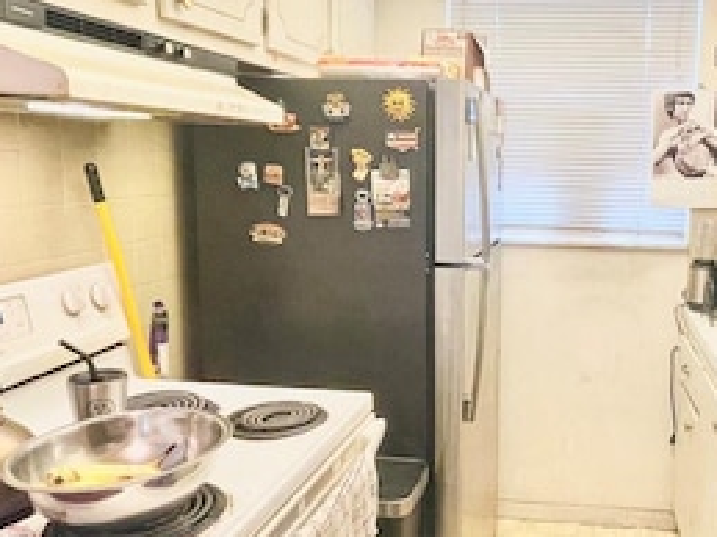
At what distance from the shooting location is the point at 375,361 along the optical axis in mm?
2027

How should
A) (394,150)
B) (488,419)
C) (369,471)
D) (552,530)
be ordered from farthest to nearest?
(552,530) → (488,419) → (394,150) → (369,471)

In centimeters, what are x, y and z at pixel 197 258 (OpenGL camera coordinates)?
(-41, 3, -219)

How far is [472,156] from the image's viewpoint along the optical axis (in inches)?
78.8

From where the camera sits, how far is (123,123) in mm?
1990

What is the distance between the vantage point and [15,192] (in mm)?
1666

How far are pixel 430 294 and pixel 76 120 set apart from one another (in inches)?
36.7

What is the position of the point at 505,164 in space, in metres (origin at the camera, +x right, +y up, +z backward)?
(0.62, 0.42, -2.82)

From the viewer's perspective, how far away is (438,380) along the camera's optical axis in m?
1.98

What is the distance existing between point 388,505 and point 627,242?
1.51 m

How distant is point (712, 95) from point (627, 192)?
50 centimetres

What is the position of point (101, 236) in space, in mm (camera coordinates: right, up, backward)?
(-572, 77, -1896)

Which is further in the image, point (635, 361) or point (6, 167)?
point (635, 361)

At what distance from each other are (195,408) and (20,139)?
697 millimetres

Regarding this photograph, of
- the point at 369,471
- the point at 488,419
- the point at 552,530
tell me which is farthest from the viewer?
the point at 552,530

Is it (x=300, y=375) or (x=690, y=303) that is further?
(x=690, y=303)

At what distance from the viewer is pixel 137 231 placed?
2032mm

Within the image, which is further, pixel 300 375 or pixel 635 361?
pixel 635 361

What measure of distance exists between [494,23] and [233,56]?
1305 millimetres

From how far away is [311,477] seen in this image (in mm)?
1356

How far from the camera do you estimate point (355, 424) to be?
1.58 metres

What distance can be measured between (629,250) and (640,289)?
0.17 meters

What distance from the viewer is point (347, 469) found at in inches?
59.2
